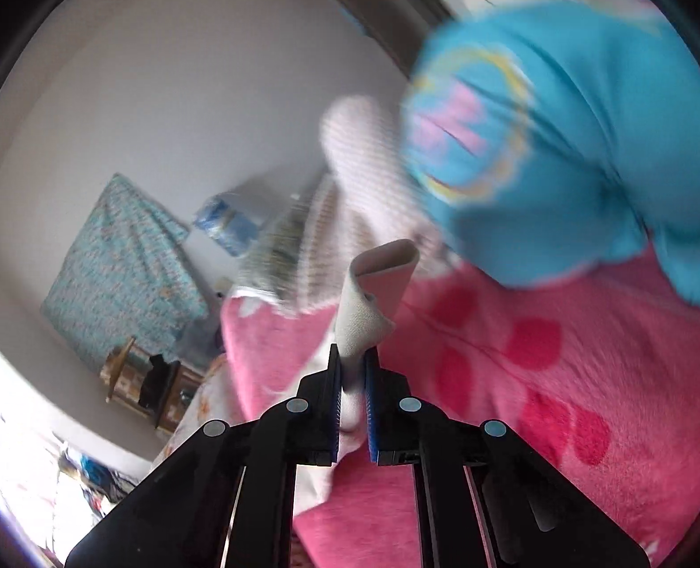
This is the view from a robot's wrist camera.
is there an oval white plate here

no

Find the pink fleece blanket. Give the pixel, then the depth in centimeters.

(x=550, y=371), 15 centimetres

